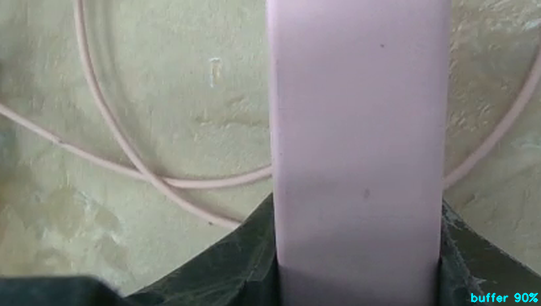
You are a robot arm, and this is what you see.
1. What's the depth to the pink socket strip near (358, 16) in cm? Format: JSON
{"result_cm": 8.2}
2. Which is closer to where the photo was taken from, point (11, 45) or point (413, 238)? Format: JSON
{"result": "point (413, 238)"}
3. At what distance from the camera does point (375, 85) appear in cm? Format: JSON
{"result_cm": 8.5}
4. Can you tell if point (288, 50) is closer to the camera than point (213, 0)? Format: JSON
{"result": true}
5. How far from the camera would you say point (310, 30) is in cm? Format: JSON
{"result_cm": 8.3}
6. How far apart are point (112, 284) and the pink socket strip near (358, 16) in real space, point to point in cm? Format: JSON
{"result_cm": 16.7}
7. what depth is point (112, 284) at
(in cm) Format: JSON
{"result_cm": 21.9}
